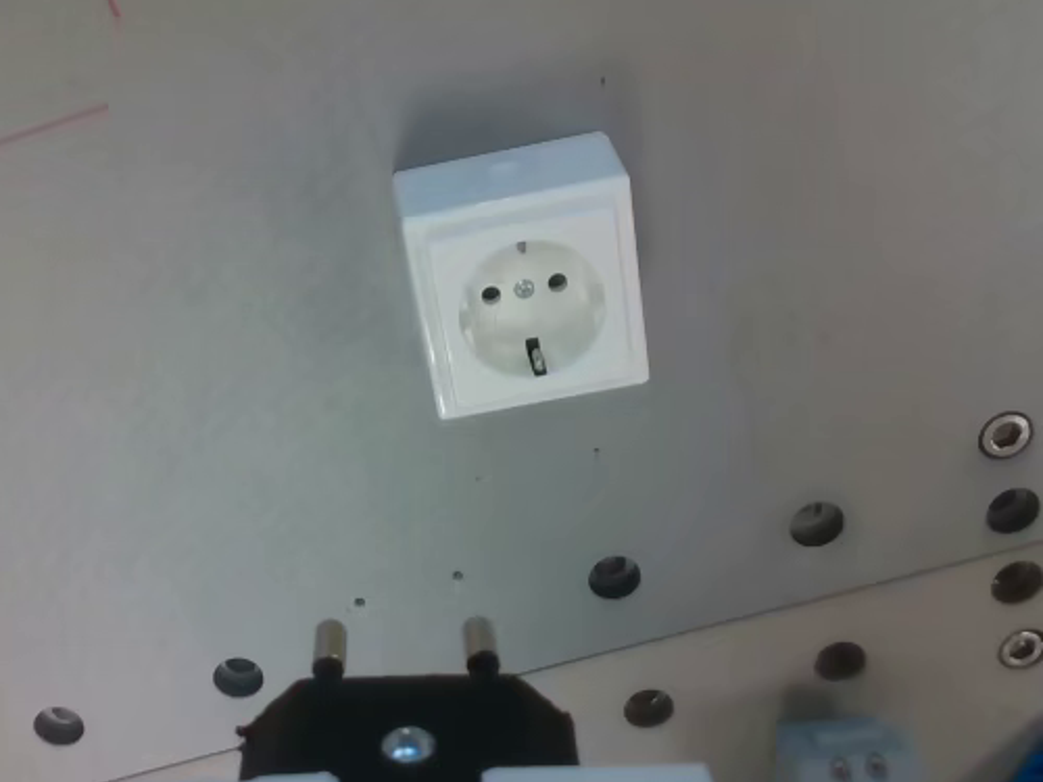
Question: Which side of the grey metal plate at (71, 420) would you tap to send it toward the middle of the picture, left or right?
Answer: left

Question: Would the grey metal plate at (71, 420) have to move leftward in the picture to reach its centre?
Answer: no

